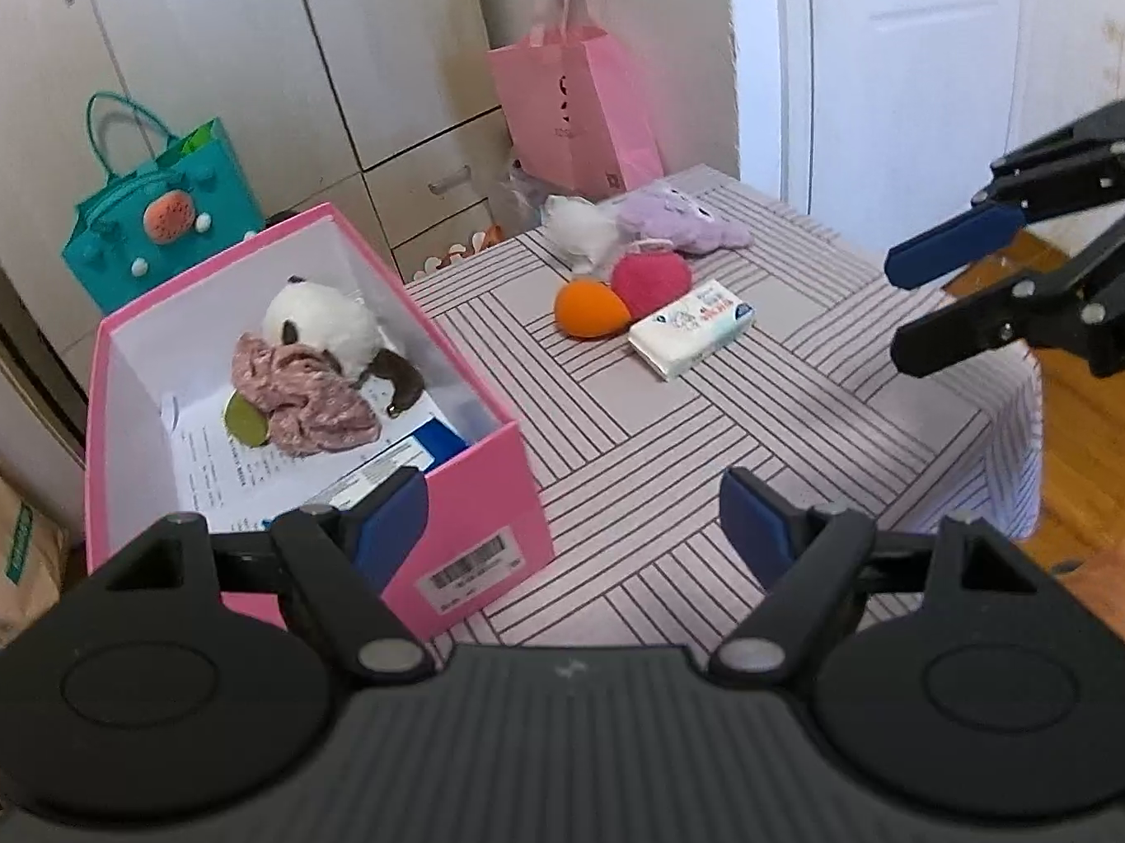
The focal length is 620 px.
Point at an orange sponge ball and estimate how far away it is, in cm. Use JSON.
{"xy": [586, 306], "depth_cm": 41.9}
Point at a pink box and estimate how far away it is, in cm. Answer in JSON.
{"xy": [160, 351], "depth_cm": 39.5}
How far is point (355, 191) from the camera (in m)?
1.149
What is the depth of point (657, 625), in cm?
27.0
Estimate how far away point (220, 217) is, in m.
0.815
